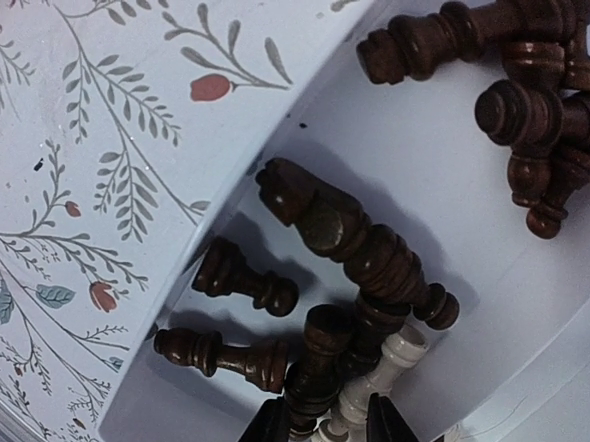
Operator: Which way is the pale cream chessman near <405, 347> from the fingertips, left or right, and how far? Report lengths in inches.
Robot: 0.8 inches to the right
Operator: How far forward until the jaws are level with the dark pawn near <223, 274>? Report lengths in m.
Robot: roughly 0.015 metres
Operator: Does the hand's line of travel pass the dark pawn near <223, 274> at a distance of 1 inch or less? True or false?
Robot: false
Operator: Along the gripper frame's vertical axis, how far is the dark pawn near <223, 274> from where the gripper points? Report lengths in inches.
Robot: 1.6 inches up
